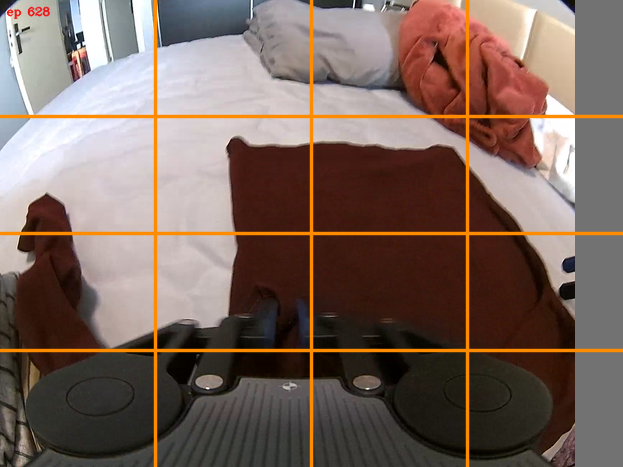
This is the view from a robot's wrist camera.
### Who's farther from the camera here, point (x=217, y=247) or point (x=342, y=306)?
Point (x=217, y=247)

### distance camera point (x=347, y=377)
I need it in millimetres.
Roughly 62 mm

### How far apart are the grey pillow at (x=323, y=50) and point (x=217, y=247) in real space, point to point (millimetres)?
Roughly 587 mm

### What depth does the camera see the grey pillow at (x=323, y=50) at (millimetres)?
Roughly 541 mm

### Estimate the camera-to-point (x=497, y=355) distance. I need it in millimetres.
Roughly 165 mm

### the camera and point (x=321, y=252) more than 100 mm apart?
Yes

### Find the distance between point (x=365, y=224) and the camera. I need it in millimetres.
Roughly 248 mm

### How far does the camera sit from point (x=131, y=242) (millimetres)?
Roughly 231 mm

